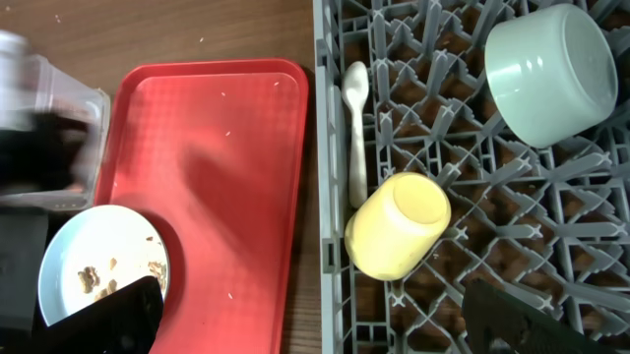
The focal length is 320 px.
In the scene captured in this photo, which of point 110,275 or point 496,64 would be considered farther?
point 110,275

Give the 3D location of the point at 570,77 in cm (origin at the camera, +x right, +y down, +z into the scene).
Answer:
(18.6, -7.1, 22.7)

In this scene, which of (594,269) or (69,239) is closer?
(594,269)

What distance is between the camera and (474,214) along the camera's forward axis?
0.327 m

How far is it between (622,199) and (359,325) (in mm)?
274

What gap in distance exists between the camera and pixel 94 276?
42.6 centimetres

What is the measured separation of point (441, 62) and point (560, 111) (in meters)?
0.101

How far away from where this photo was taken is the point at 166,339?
0.391 m

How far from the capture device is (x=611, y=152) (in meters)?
0.300

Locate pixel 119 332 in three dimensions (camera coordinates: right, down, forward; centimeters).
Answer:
(-4.6, 3.7, 7.5)

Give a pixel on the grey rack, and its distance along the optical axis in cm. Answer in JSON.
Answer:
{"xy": [591, 247], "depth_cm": 29.0}

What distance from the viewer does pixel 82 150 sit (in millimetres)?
280

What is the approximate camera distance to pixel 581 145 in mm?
299

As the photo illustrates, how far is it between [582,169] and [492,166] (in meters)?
0.078

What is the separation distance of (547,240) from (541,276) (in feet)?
0.117

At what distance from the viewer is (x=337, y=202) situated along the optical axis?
29.7cm

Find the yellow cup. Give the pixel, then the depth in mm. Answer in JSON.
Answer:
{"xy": [399, 226], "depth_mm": 236}

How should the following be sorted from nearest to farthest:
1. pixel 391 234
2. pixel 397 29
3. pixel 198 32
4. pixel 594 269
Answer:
pixel 391 234 → pixel 594 269 → pixel 397 29 → pixel 198 32

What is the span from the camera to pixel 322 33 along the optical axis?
0.993 feet
